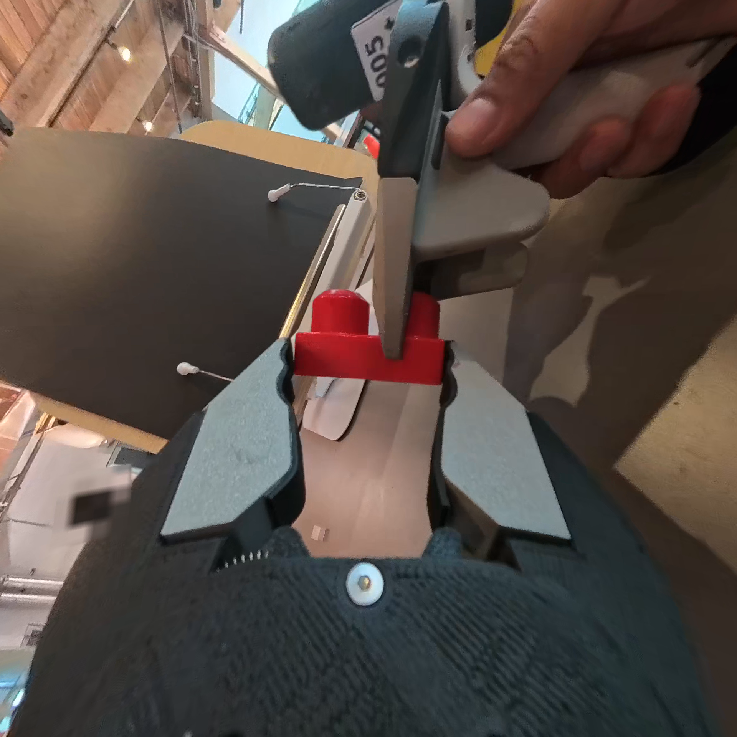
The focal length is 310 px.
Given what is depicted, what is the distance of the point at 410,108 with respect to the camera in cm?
10.5

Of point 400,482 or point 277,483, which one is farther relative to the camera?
point 400,482

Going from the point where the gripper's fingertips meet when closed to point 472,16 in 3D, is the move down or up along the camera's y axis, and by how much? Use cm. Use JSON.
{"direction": "up", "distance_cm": 13.1}

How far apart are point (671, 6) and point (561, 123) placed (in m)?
0.036

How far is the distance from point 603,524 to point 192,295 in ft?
1.029

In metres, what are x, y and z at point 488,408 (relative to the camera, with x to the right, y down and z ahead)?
(0.036, 0.012, 0.092)

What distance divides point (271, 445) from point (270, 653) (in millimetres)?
43

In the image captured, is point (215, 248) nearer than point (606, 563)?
No

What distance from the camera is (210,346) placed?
26.3cm

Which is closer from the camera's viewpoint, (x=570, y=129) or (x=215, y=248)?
(x=570, y=129)

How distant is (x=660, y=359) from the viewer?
4.61 inches

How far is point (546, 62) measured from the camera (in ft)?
0.318

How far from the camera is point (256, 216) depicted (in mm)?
302

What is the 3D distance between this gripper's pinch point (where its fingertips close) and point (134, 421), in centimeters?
21.7

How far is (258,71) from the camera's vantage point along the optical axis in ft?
15.483

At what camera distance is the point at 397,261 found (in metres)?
0.113

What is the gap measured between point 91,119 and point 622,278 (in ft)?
20.085

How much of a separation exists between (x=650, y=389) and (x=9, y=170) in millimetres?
627

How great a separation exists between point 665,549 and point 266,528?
0.396ft

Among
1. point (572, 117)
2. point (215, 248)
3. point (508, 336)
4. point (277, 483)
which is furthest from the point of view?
point (215, 248)

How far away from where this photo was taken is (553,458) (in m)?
0.076

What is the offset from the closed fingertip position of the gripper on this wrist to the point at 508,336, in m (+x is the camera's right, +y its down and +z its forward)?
(0.085, -0.005, 0.034)

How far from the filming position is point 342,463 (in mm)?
304

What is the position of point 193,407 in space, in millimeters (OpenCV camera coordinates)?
(-141, 31, 249)

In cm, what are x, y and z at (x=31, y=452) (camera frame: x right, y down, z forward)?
(-508.3, 126.6, 466.6)

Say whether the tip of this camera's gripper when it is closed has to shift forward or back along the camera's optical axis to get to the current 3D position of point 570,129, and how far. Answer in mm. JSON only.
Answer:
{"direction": "back", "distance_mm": 37}

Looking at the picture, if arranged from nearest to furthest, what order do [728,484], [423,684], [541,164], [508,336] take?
[423,684]
[728,484]
[541,164]
[508,336]
